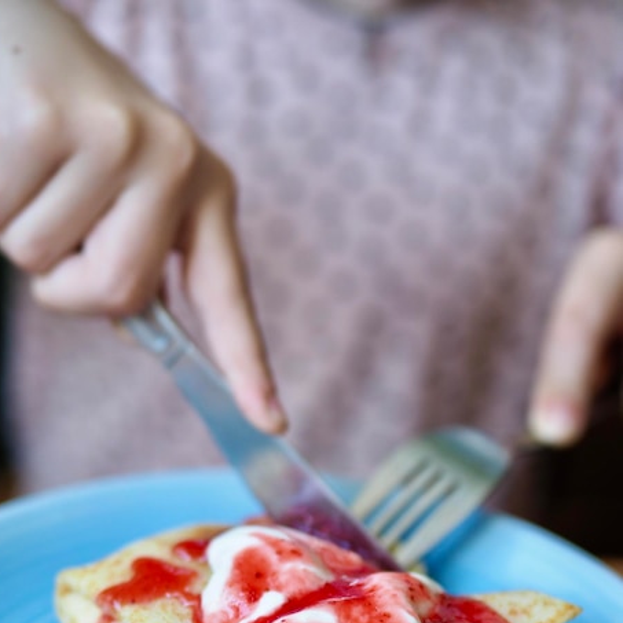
Operator: Which is farther away in this picture, the silver fork or point [363, 26]?
Robot: Point [363, 26], it's more distant.
Operator: Is the camera more than 100 centimeters away from the silver knife? Reply YES or NO.
Robot: NO
Operator: Could you estimate how far point [43, 550] is from the camera?
Robot: Point [43, 550] sits about 45.9 centimeters away.
Operator: Estimate how far from the lens point [266, 223] is.
Robot: About 63.0 centimeters from the camera.
Operator: Please tell me the depth of point [106, 219] as seen from the camera.
Robot: 46.3 centimeters, roughly.
